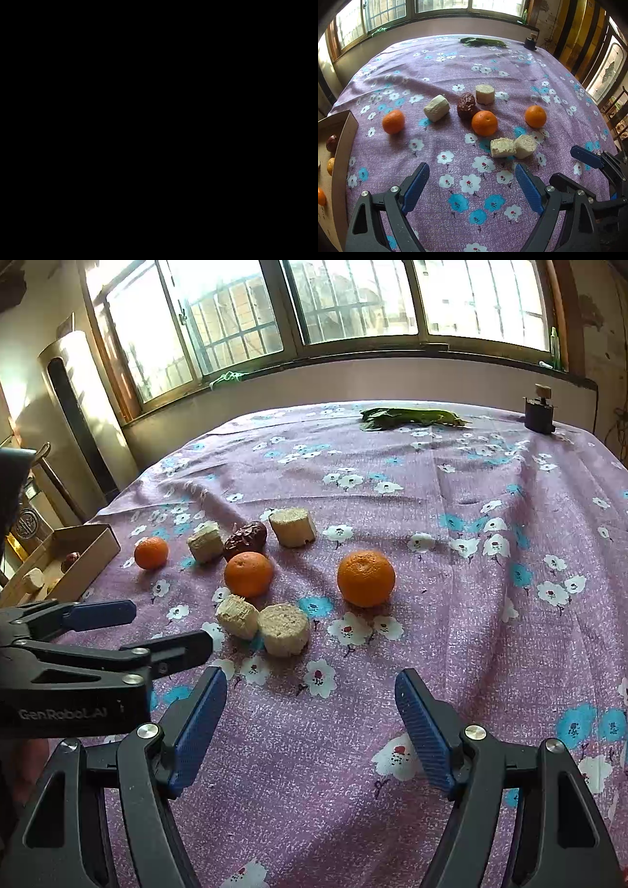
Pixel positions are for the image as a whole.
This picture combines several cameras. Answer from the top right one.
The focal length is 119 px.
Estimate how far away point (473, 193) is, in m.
0.119
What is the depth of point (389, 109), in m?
0.177
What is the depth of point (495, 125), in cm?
15.0
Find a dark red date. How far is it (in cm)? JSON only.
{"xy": [466, 104], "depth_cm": 15.7}
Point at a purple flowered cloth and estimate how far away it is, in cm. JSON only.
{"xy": [454, 70], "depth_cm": 24.9}
